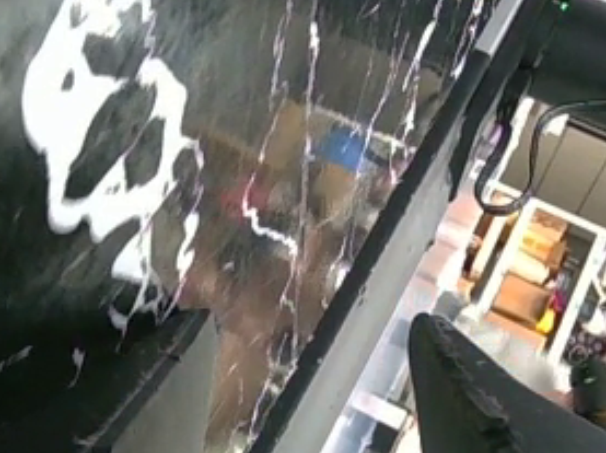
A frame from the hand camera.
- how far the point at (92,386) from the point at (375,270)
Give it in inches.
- 10 in.
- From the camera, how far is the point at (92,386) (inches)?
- 4 in.
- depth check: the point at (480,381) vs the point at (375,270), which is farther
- The point at (375,270).
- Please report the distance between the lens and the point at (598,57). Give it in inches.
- 17 in.
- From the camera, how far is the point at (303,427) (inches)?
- 14 in.
